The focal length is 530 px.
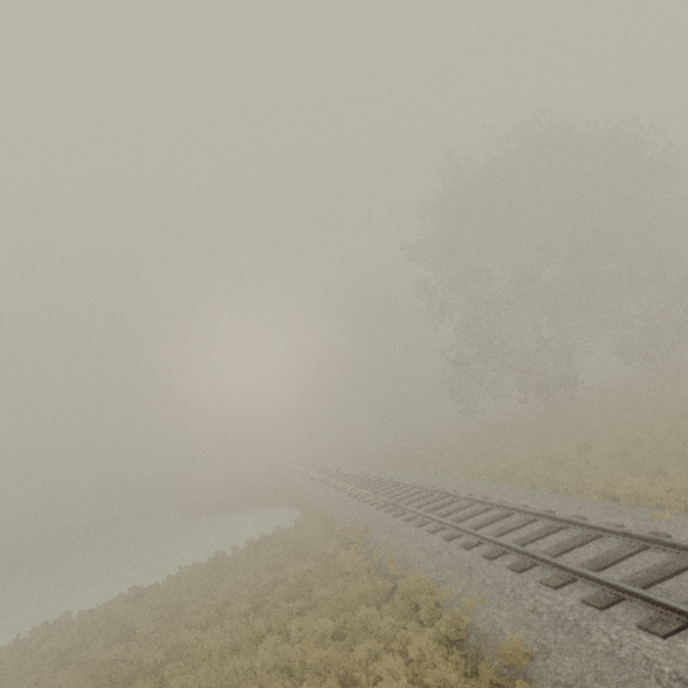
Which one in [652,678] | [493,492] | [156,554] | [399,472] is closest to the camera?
[652,678]

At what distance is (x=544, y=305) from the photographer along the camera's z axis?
3367 centimetres

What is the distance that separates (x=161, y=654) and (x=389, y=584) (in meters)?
6.13

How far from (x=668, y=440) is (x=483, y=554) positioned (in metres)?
9.70

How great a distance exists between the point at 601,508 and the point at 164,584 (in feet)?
58.8

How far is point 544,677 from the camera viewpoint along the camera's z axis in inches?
307

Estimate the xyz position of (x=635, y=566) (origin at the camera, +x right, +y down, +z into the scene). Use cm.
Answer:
(494, 380, 969)

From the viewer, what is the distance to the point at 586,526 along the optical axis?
11.9m

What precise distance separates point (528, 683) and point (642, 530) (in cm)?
476

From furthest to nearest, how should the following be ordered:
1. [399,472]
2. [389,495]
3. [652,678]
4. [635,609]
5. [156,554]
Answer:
[156,554] → [399,472] → [389,495] → [635,609] → [652,678]

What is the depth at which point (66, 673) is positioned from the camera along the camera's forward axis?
49.3 ft

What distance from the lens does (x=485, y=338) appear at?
32.2m

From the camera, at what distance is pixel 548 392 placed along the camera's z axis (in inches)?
1215

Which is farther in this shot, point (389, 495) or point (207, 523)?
point (207, 523)

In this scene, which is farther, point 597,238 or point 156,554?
point 156,554

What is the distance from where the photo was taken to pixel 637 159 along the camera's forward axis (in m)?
32.6

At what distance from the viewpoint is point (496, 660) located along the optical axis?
8719mm

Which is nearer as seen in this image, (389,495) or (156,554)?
(389,495)
